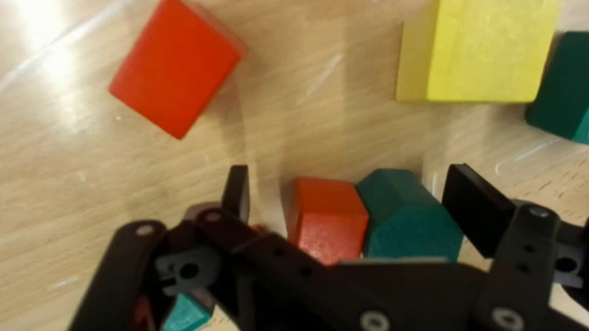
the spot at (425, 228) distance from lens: 137 mm.
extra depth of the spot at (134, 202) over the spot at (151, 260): 74 mm.
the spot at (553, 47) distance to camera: 149 mm.
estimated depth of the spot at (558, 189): 178 mm.
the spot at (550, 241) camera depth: 96 mm.
